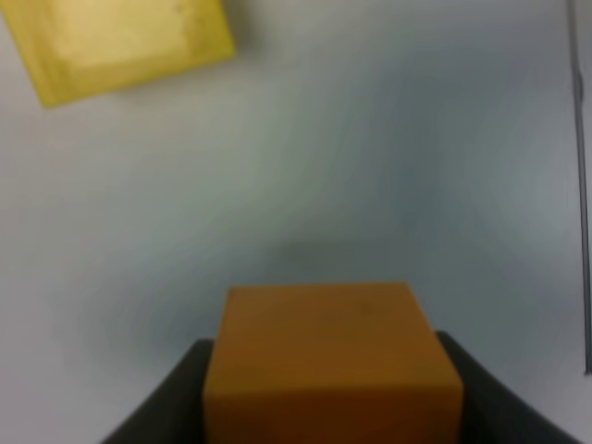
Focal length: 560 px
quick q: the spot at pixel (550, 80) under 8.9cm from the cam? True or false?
False.

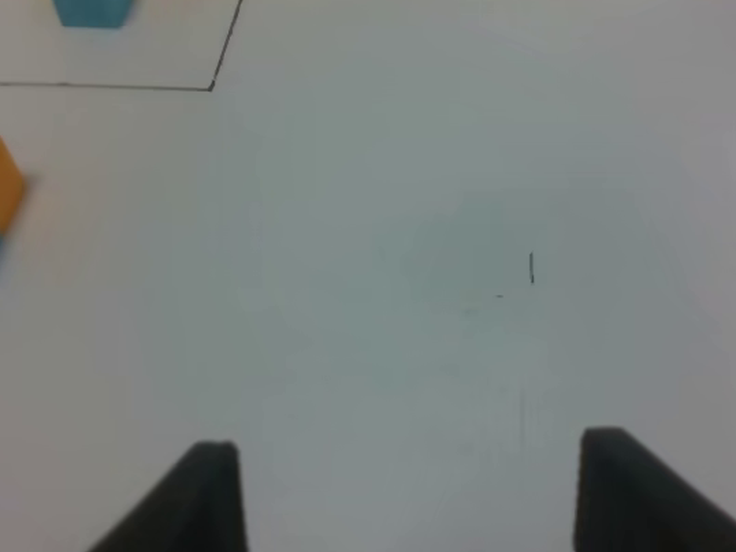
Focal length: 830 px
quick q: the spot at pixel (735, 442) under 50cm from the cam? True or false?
True.

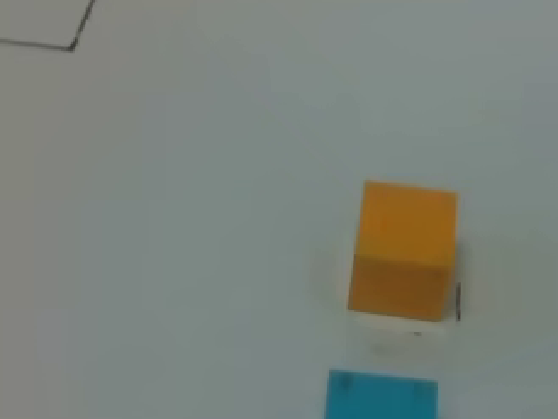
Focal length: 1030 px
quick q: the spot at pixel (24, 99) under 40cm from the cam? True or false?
False.

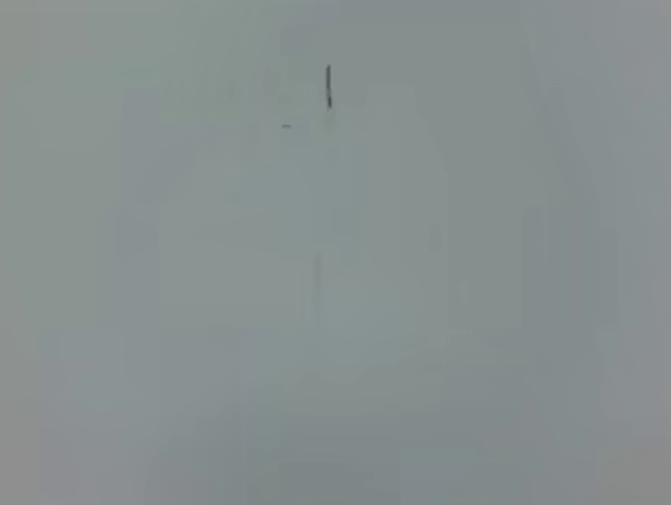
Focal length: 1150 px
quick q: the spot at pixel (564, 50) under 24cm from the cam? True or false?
False.

